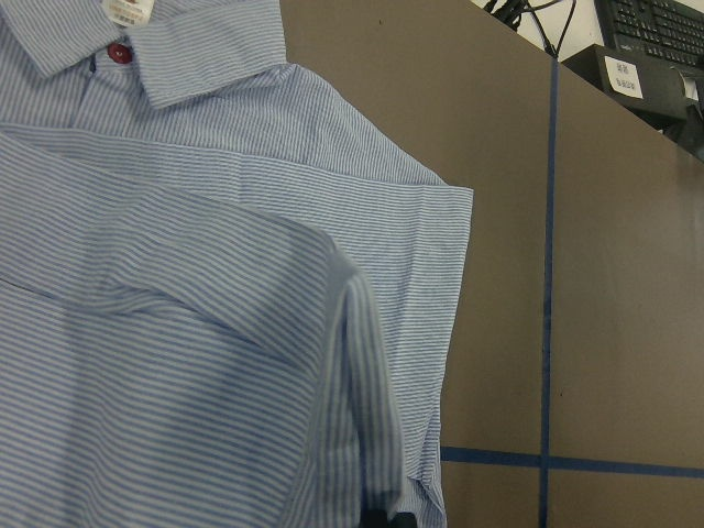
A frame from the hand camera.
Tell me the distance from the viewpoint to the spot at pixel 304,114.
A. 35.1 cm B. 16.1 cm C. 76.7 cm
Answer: A
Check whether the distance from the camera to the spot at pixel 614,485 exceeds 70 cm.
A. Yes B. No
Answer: B
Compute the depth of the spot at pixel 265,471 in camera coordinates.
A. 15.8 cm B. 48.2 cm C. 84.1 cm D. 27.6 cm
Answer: D
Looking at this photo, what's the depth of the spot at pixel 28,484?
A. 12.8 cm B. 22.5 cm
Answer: B
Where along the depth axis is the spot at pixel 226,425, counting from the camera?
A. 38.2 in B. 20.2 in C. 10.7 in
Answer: C
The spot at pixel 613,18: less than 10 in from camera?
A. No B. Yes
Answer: A
